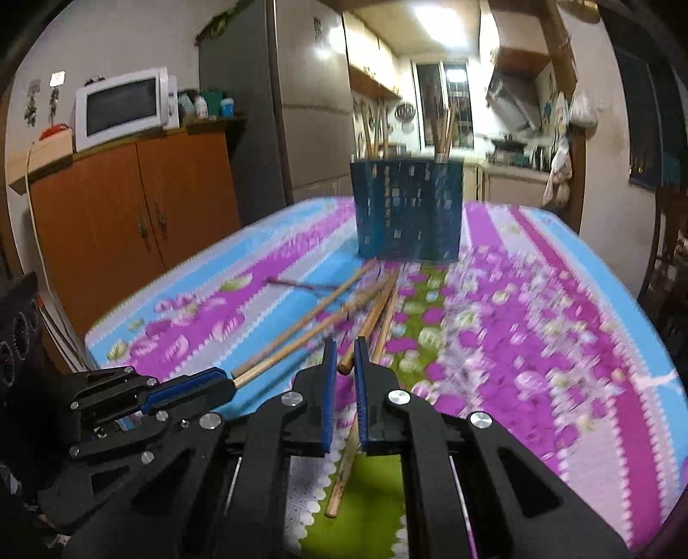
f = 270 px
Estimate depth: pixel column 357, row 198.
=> About 346 millimetres.
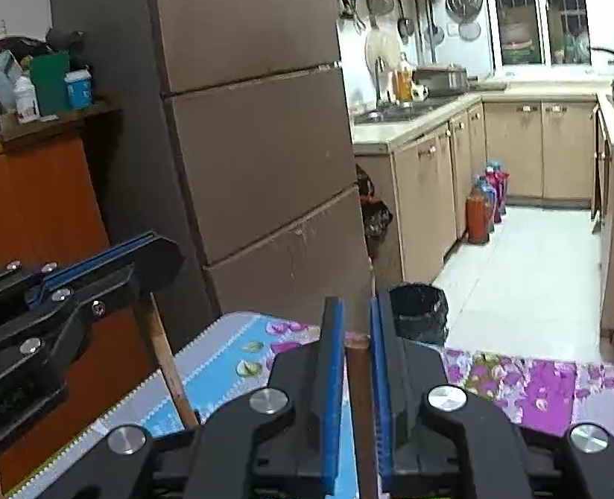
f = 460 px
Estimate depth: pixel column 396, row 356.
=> About 93 millimetres.
